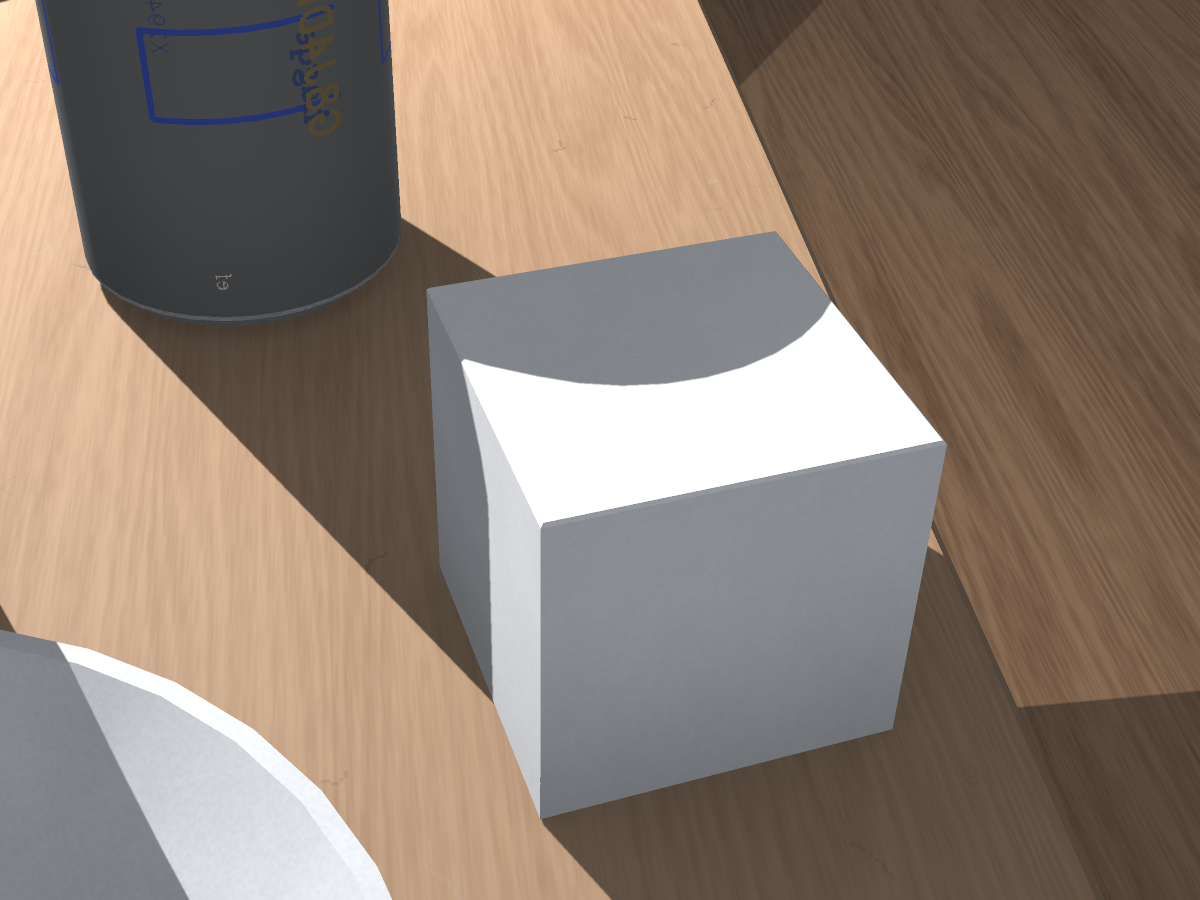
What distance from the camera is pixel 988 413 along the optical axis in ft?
6.233

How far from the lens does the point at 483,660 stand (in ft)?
0.862

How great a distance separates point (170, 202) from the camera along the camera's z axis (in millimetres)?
318

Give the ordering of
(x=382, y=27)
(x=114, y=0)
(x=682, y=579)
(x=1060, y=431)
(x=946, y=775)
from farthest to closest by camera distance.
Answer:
(x=1060, y=431) → (x=382, y=27) → (x=114, y=0) → (x=946, y=775) → (x=682, y=579)

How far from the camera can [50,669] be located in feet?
0.769

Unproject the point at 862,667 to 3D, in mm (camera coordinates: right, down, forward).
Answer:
(38, 32, 247)

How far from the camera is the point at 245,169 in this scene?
31.4 cm

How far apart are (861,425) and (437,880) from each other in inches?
3.38

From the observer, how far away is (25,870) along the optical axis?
8.83 inches

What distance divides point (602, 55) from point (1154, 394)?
5.328ft

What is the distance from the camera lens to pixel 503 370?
23.4 centimetres

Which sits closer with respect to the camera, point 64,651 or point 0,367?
point 64,651

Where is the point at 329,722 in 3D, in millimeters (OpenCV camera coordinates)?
(-41, 41, 258)

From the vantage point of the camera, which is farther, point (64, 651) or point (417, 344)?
point (417, 344)

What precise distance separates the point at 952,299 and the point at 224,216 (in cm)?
183.7

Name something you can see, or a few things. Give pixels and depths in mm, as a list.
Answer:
- block (675, 514): 215 mm

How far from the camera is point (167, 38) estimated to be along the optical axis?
0.974 feet

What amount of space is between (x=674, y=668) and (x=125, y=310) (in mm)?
164
